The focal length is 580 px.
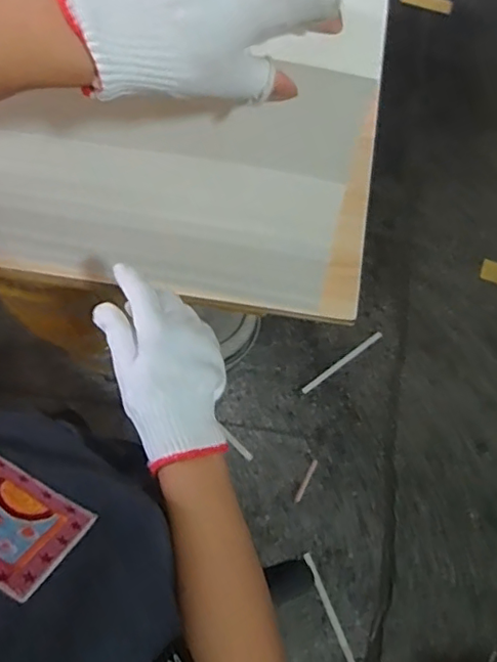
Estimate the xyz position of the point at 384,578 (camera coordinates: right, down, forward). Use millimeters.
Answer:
(298, 528, 1275)

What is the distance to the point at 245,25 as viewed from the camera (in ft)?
0.94

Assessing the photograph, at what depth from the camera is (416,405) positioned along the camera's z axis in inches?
57.16

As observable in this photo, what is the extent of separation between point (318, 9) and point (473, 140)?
156.7 cm

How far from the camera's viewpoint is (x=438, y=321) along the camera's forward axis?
4.975 feet

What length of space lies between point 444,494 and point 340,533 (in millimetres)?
281

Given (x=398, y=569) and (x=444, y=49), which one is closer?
(x=398, y=569)

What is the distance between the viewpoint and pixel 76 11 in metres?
0.27

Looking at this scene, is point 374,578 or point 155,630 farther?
point 374,578

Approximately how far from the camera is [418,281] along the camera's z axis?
5.085 ft

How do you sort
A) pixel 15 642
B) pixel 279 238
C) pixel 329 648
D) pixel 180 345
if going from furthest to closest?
pixel 329 648 → pixel 279 238 → pixel 180 345 → pixel 15 642

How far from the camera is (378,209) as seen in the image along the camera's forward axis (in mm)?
1599

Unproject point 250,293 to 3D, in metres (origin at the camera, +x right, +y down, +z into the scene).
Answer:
(0.004, -0.044, 0.630)

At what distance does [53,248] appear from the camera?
2.061 ft

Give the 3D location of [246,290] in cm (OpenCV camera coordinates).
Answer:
(0.0, -4.7, 62.7)

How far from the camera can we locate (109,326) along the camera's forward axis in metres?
0.48

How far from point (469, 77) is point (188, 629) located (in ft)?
6.27

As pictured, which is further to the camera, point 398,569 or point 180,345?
point 398,569

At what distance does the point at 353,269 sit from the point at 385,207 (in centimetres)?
100.6

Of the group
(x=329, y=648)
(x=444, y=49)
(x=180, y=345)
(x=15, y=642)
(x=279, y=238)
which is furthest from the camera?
(x=444, y=49)

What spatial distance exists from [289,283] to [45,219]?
25.0 centimetres

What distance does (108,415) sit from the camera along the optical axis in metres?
1.38

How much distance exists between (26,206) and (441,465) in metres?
1.18
